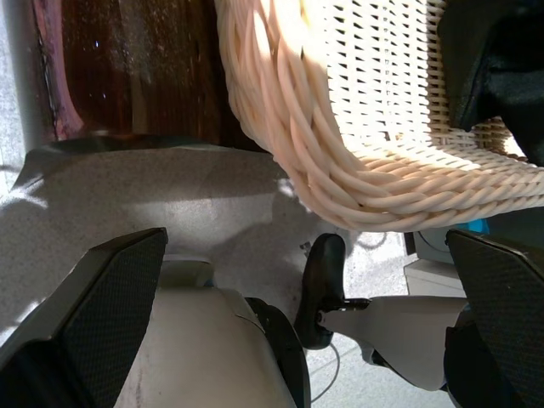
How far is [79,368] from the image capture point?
6.4cm

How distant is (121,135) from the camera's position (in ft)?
0.304

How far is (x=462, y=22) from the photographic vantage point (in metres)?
0.180

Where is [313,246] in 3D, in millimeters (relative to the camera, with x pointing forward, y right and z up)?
(553, 71, -67)

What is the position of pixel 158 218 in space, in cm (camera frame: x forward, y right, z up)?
(46.0, -15.5, -1.7)

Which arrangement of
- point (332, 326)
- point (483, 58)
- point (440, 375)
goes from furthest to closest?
1. point (332, 326)
2. point (440, 375)
3. point (483, 58)

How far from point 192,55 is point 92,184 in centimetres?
37.3

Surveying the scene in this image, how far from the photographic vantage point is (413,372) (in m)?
0.350

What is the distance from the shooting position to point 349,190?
0.277 ft

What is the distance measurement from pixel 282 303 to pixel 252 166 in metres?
0.226

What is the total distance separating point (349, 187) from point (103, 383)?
72 mm

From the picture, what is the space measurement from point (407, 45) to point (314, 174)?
0.139m

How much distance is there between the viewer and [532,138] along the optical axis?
19.7 cm

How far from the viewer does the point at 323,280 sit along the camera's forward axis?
0.523 metres

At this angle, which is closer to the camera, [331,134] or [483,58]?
[331,134]

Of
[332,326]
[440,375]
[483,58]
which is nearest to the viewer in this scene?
[483,58]

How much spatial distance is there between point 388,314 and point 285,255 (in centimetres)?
19.6

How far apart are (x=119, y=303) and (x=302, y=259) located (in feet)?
1.587

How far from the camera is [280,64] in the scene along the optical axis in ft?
0.253

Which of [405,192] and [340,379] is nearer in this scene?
[405,192]

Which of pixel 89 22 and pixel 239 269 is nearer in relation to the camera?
pixel 89 22

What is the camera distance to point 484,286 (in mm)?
90

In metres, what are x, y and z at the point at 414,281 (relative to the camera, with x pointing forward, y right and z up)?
(0.625, 0.271, -0.142)
